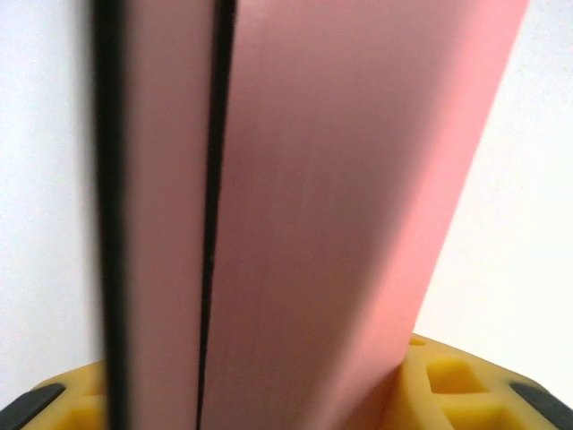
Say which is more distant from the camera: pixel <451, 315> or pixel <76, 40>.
pixel <76, 40>
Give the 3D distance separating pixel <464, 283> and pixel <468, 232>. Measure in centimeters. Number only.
2.9
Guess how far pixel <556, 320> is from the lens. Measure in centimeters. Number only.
18.4
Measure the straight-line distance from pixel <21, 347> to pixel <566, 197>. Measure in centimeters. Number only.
40.8
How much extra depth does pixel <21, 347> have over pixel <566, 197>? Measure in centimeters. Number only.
11.2
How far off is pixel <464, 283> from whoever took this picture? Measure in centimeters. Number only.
19.7
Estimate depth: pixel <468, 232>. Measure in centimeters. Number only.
19.7
